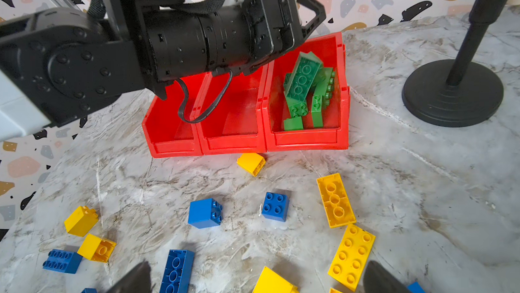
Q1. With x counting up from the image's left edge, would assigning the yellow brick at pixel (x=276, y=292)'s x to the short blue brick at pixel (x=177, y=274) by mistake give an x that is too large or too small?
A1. too large

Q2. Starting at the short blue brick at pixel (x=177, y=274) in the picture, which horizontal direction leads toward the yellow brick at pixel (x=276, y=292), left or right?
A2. right

